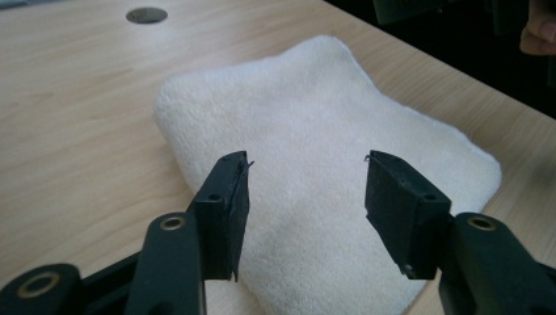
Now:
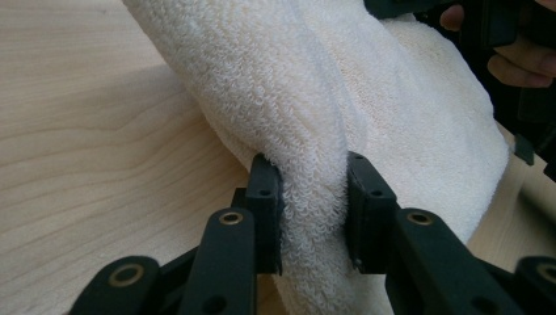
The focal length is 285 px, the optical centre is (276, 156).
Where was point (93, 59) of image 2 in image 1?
[160, 141]
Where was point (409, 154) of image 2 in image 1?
hidden
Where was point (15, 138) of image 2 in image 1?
[118, 211]
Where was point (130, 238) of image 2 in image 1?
hidden
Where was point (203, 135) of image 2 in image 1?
hidden
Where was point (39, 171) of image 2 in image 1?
[135, 233]
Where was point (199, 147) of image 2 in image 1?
hidden
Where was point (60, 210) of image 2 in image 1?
hidden
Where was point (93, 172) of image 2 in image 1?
hidden
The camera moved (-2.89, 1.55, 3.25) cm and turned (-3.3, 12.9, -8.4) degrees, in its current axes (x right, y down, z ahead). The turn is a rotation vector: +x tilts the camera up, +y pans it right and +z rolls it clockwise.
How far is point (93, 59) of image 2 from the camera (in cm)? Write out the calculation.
In image 1: (160, 141)
Lens distortion: small
Corrected for the turn = (160, 141) rotated by (3.3, -12.9, 8.4) degrees = (81, 97)
Parallax in y = 97 - 59 = 38 px
Pixels from centre = 97 - 156 = -59 px
Depth = (focal length * move down - pixels from centre * move ahead) / parallax = (285 * 1.55 - (-59) * 3.25) / 38 = (441.75 - (-191.75)) / 38 = 633.5 / 38 = 16.7 cm
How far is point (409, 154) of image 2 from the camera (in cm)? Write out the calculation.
In image 1: hidden, so can't triangulate
Estimated depth ≈ 13.2 cm
